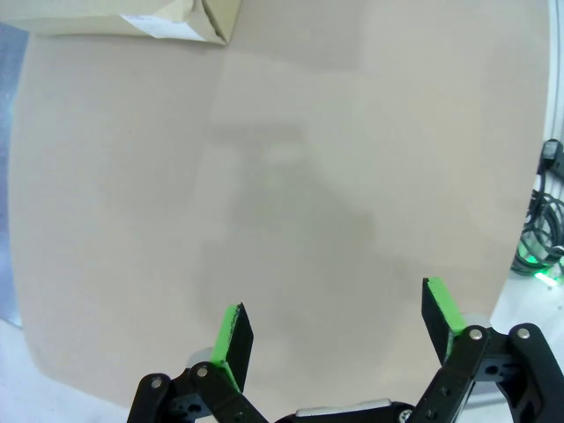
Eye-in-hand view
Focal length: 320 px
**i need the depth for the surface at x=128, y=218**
285 millimetres

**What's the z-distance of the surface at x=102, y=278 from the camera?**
299 millimetres

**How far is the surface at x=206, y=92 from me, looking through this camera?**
261 millimetres

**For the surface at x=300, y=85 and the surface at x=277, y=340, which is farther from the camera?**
the surface at x=277, y=340

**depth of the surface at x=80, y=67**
247 millimetres

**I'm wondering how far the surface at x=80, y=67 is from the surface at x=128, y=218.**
162 millimetres

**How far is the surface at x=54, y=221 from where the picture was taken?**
283 millimetres

